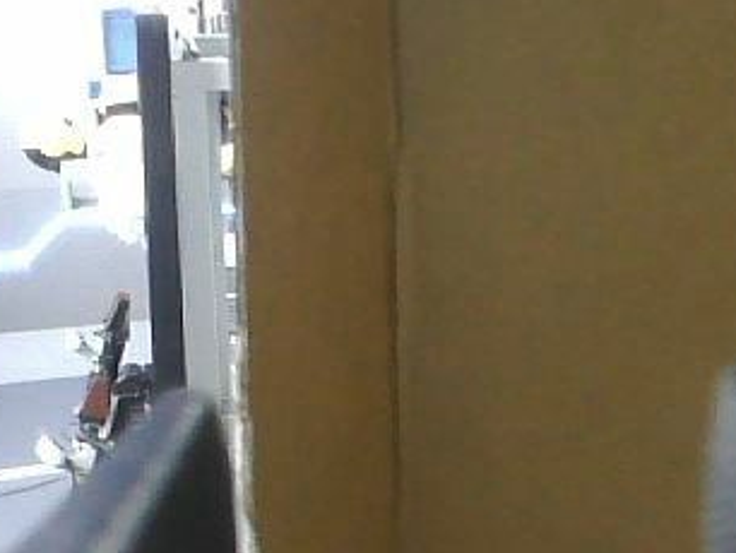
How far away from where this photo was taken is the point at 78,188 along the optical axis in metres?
2.949

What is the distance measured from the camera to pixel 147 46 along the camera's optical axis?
166.6 cm

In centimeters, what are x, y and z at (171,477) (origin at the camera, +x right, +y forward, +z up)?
(-1.6, 10.1, -1.6)

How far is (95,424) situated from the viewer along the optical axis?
2.037 metres

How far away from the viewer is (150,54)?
5.477 feet

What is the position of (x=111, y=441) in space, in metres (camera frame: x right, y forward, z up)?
(-0.410, 2.002, -0.262)

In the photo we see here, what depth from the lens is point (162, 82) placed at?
1680 millimetres

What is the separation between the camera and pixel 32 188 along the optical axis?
5.069 m

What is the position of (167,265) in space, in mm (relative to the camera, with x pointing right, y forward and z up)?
(-288, 1747, 18)

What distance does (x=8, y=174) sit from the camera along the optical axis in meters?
5.041

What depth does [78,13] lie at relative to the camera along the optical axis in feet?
16.293

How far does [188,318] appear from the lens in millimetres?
1773
